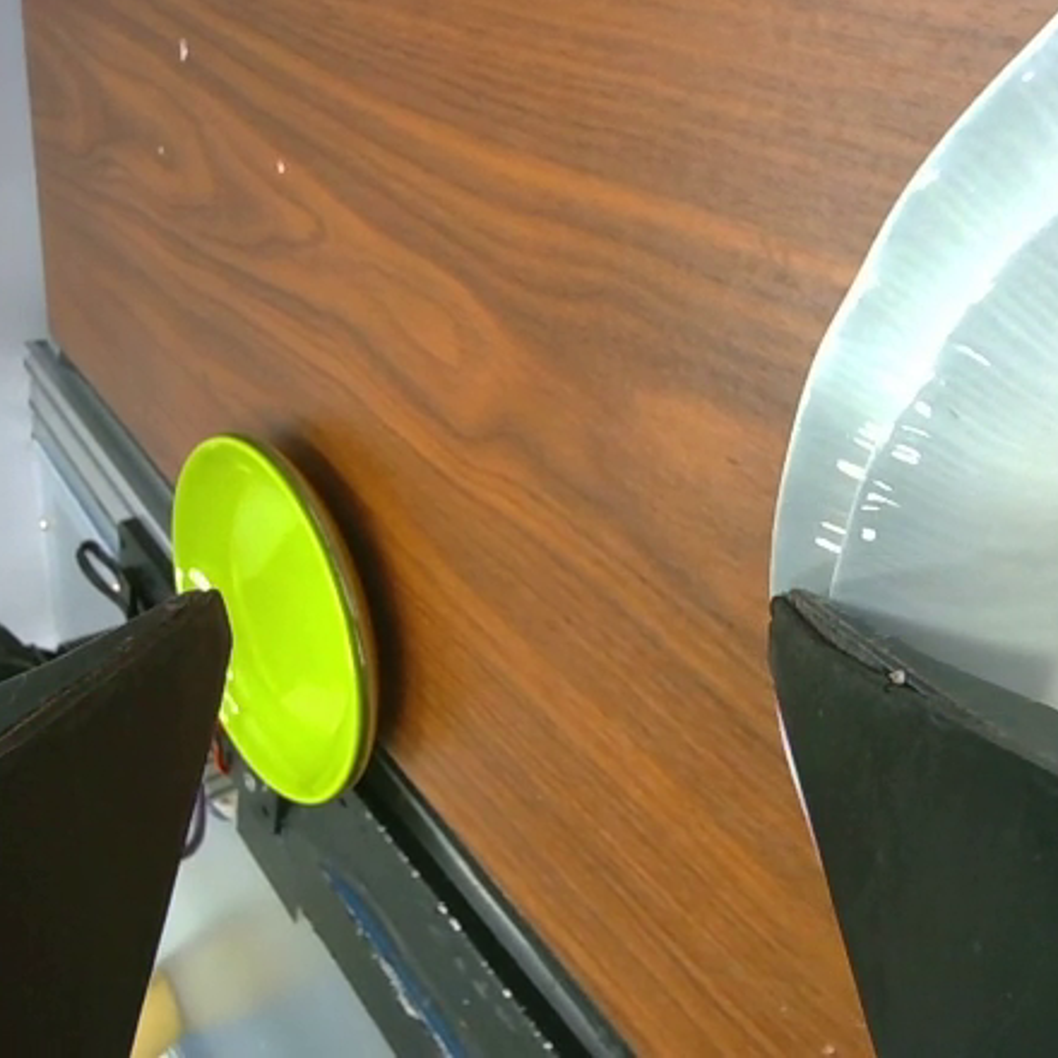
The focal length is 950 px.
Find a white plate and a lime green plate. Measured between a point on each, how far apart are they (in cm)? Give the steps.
White plate: at (1020, 474), depth ≈ 11.8 cm
Lime green plate: at (256, 539), depth ≈ 39.6 cm
Offset across the image ≈ 16.9 cm
Depth offset = 39.6 − 11.8 = 27.8 cm
Straight-line distance = √(offset across the image² + depth offset²) = √(16.9² + 27.8²) = 32.5 cm
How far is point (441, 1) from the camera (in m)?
0.25
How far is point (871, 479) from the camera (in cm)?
12.9
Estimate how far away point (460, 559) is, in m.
0.30
